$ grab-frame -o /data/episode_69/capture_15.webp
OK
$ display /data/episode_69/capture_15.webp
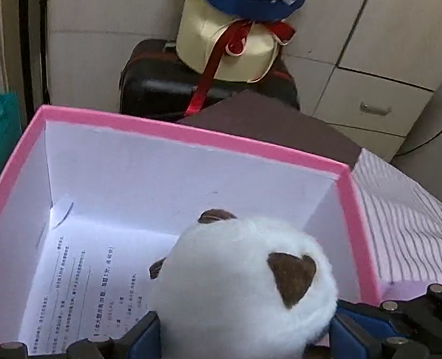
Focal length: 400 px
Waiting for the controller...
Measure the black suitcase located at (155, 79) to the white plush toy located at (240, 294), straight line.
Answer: I'd say 0.639 m.
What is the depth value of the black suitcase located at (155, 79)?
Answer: I'd say 0.711 m.
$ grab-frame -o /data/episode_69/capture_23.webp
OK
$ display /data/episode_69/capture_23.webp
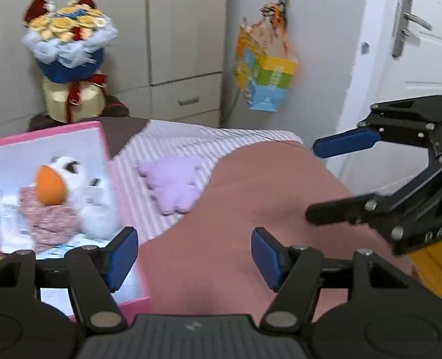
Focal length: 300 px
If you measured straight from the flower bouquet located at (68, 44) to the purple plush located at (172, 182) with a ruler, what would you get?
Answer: I get 0.491 m.
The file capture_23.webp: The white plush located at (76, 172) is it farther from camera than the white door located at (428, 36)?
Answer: No
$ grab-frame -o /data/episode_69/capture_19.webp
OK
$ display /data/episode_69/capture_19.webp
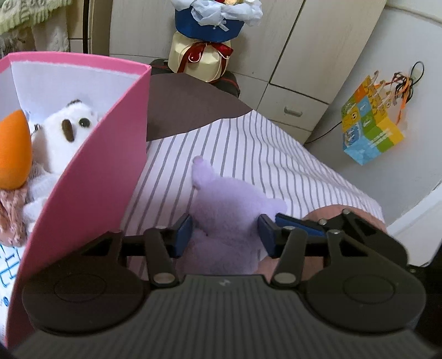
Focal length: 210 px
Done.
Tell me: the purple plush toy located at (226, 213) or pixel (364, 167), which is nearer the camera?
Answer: The closer one is the purple plush toy located at (226, 213).
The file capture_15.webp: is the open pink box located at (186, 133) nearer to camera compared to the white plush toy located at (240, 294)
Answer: No
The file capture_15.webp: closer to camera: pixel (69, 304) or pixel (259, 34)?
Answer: The closer one is pixel (69, 304).
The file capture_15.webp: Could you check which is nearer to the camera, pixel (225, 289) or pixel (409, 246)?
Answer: Pixel (225, 289) is nearer the lens.
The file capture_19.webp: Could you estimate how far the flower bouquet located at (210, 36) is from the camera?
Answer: The flower bouquet located at (210, 36) sits about 0.455 m away.
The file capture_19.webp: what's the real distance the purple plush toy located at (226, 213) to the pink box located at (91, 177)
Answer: About 0.095 m, straight-line.
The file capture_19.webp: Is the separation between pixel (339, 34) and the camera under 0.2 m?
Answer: No
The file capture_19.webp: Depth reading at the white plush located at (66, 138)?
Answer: 0.117 m, roughly.
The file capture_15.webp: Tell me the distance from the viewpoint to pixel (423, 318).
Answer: Estimated at 0.141 m.
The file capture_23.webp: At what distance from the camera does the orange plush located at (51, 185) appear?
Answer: I'd estimate 0.305 m.
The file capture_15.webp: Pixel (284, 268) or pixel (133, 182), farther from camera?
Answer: Pixel (133, 182) is deeper.
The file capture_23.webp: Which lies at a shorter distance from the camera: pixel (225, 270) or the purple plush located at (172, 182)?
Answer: Pixel (225, 270) sits closer.
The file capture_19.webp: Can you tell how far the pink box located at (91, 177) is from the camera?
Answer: 0.087 m or so.
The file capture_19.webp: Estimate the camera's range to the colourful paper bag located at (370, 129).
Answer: Around 0.469 m.
